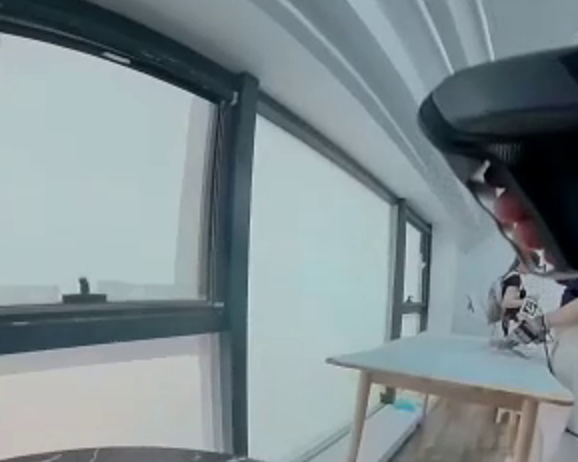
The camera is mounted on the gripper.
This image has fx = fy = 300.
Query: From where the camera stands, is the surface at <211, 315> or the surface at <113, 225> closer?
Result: The surface at <113, 225> sits closer.
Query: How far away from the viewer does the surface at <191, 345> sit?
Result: Close to 91.8 centimetres.
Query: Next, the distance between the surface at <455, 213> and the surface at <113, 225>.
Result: They're about 297.5 centimetres apart.
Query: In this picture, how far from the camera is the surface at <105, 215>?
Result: The camera is 80.1 centimetres from the surface at <105, 215>.
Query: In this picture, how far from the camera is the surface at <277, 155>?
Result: It's about 139.1 centimetres away.
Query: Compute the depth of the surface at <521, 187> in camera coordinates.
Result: Roughly 11.5 centimetres from the viewpoint.
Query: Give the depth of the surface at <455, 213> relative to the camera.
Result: It's 288.3 centimetres away.
